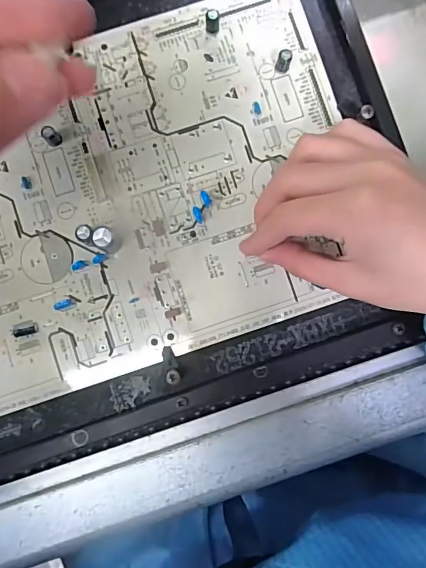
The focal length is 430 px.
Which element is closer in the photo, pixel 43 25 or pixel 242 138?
pixel 43 25

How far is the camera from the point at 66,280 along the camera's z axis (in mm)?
252

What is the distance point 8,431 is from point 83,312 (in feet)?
0.263

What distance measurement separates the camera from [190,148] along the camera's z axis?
0.848 ft

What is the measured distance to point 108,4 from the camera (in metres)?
0.260

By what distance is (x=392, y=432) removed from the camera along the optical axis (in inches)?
9.45

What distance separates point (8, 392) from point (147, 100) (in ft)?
0.625

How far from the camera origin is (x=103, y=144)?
0.846 feet

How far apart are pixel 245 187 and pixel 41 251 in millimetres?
126

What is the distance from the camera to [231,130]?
259 mm

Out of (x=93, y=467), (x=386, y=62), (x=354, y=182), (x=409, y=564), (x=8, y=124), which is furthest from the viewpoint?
(x=386, y=62)

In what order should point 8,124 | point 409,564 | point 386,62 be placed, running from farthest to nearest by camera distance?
1. point 386,62
2. point 409,564
3. point 8,124

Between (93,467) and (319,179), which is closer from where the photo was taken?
(319,179)

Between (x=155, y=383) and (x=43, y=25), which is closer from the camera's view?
(x=43, y=25)

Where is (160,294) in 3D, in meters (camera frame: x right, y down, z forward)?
(-0.031, 0.006, 0.252)

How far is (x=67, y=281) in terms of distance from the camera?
0.252 m

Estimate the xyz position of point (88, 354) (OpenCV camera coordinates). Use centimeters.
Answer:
(-7.2, 4.1, 24.9)

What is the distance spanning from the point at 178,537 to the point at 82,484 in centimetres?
16.6

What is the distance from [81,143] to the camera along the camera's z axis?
0.257 meters

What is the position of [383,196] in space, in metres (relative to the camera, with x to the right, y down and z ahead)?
(0.071, -0.036, 0.179)

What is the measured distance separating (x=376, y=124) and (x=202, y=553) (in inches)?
13.22

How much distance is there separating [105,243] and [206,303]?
0.066 metres

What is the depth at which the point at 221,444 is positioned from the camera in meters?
0.236
